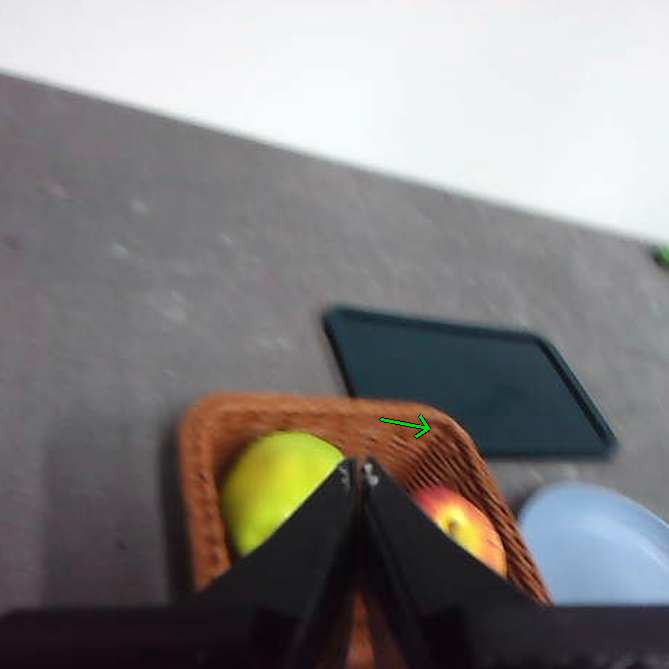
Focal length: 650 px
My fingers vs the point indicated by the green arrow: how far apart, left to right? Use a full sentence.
Measured sideways from the fingers, the position of the point indicated by the green arrow is 4.7 cm right.
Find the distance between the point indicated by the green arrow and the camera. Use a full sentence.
Measured from the camera, the point indicated by the green arrow is 44.0 cm away.
